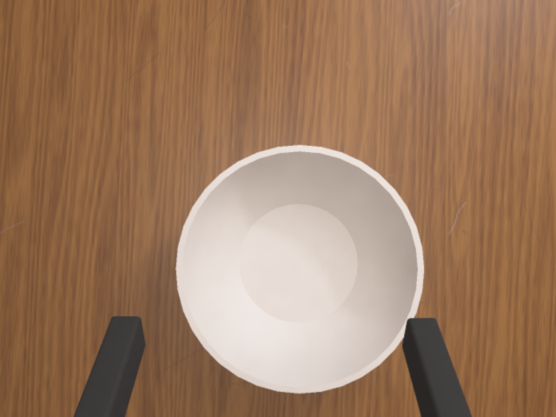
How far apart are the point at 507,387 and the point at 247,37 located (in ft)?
0.778

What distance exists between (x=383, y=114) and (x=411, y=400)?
0.513 feet

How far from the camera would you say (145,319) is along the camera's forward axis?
28.4 centimetres

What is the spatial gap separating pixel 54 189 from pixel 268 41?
0.144 meters

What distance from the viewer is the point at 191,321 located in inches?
9.88

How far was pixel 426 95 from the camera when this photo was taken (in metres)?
0.282

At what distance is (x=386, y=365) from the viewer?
281 millimetres

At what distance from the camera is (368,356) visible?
253 millimetres

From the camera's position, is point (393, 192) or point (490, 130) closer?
point (393, 192)

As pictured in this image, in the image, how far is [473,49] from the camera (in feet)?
0.926

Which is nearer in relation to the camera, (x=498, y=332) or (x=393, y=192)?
(x=393, y=192)

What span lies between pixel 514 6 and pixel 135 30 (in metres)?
0.208

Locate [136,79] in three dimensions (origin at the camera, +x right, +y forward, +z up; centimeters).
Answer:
(-7.8, 28.5, 7.1)

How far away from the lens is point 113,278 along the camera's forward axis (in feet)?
0.933

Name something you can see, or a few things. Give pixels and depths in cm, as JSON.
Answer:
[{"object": "bowl", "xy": [300, 268], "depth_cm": 27.9}]

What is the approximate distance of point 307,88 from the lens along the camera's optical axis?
0.284 m

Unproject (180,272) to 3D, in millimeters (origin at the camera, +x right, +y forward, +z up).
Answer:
(-47, 251, -31)
